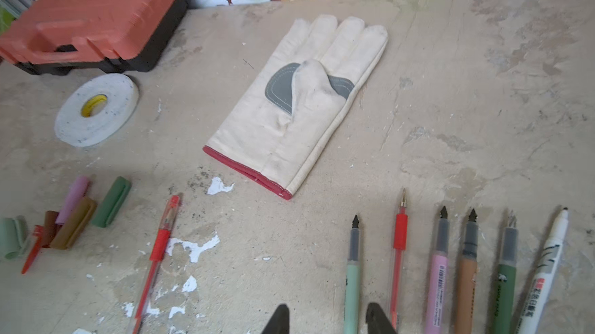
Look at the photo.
**Question:** Report the distance the pink cap near (74, 196) lies ahead of the fingertips along the gripper's heading.
**Answer:** 17.9 cm

**Question:** How far forward along the approach axis does the work glove near (296, 101) sit relative to the gripper's fingertips?
**Answer:** 21.9 cm

**Question:** To point the jaws dead-on at the work glove near (296, 101), how much should they move horizontally and vertically in the gripper's own frame?
**Answer:** 3.0 cm to the left; 5.0 cm up

**Question:** Along the approach direction, how far is the uncapped red pen near (398, 253) past the fingertips?
**Answer:** 8.9 cm

**Question:** How far ahead, along the approach direction, is the mint pen near (352, 284) from the gripper fingers?
**Answer:** 7.1 cm

**Question:** Determine whether the gripper is lined up with the mint pen near (352, 284) to a tolerance of 5 cm.
**Answer:** Nope

